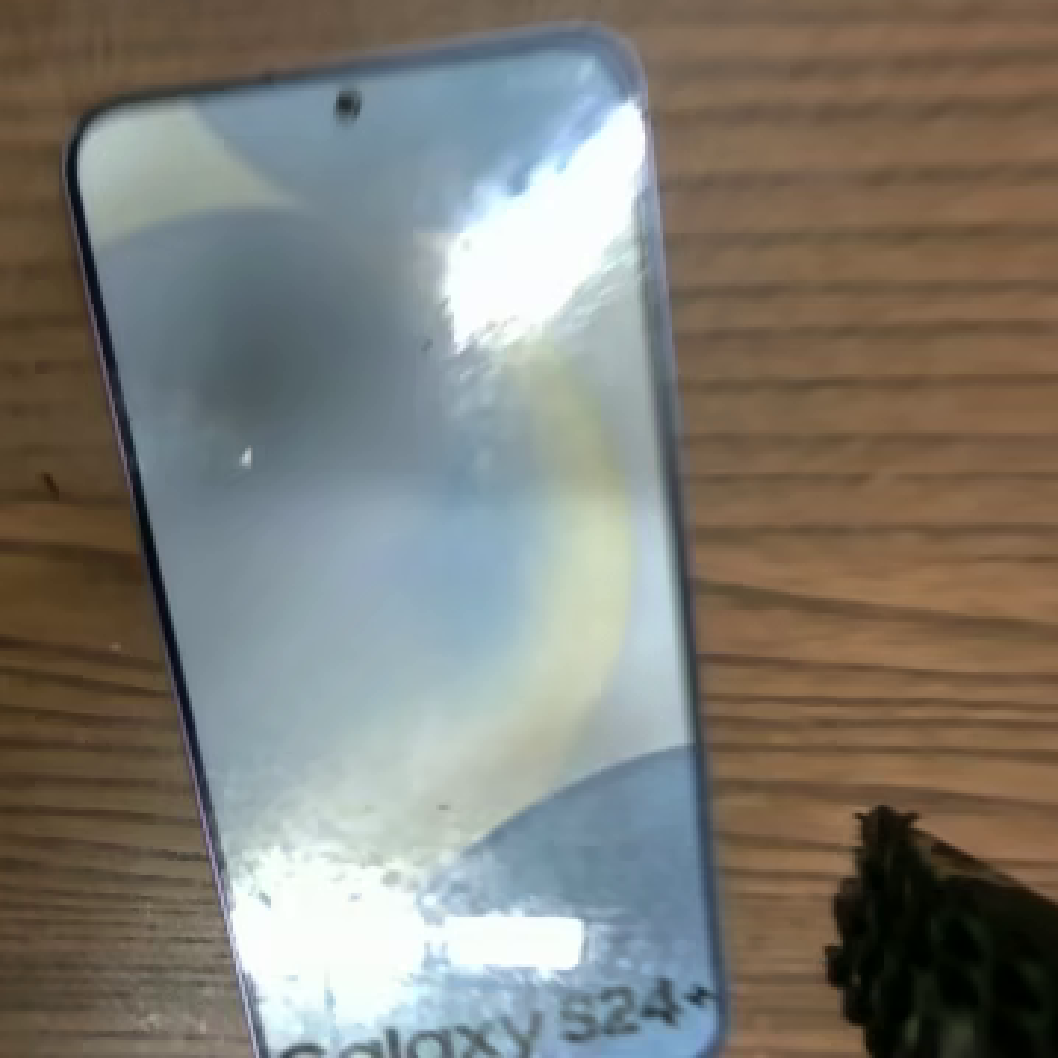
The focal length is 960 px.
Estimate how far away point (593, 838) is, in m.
0.14
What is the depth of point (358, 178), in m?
0.12
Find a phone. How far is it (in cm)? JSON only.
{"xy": [414, 558], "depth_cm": 13.6}
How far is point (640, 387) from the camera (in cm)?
13.3
